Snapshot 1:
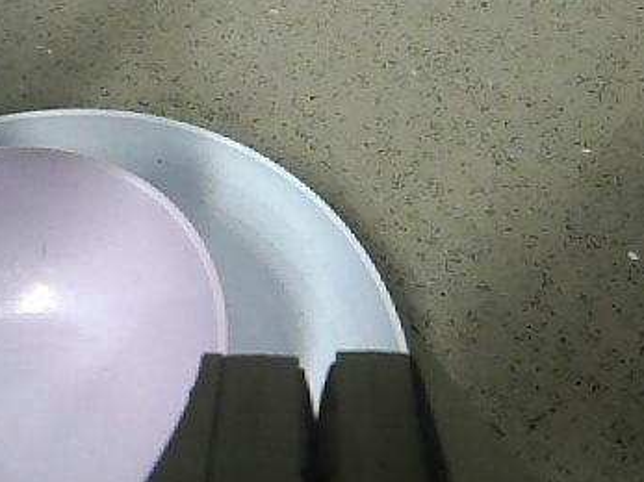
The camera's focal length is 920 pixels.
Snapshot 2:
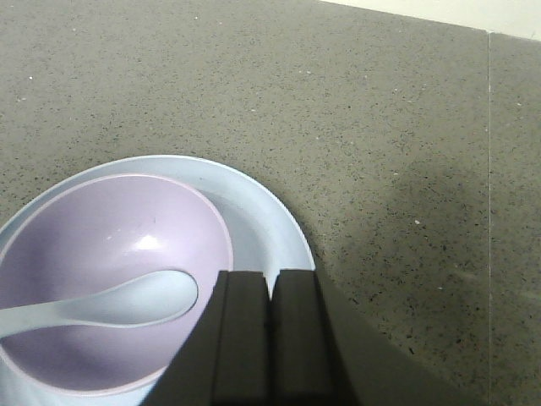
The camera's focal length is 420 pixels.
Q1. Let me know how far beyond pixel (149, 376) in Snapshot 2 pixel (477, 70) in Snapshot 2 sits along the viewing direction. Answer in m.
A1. 0.248 meters.

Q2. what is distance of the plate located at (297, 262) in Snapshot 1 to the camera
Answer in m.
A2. 0.312 meters.

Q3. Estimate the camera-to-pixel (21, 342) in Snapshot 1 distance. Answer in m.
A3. 0.295 meters.

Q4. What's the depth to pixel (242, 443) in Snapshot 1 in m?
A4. 0.093 meters.

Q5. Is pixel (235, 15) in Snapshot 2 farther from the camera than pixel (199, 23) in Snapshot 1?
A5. Yep.

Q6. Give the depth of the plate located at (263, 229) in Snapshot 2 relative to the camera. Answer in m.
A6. 0.310 meters.

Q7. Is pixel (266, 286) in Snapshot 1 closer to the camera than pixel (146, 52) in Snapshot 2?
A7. Yep.

